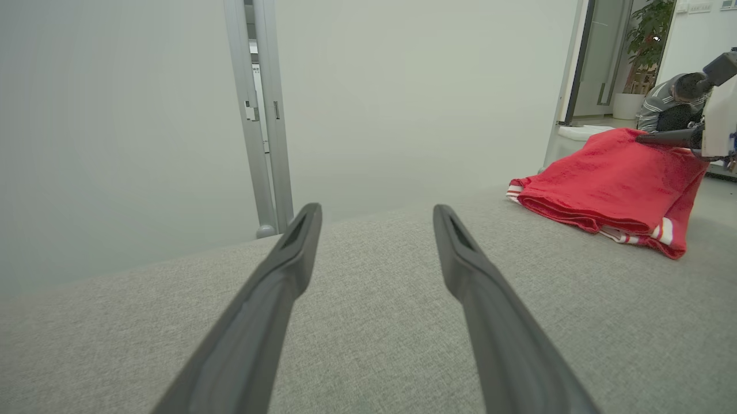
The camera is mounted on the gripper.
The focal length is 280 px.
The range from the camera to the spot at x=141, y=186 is 19.8 in.
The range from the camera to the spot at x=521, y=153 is 38.7 in.
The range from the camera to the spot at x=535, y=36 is 32.5 in.
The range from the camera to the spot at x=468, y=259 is 3.3 in.
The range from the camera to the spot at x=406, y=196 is 31.7 in.
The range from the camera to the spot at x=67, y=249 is 18.9 in.
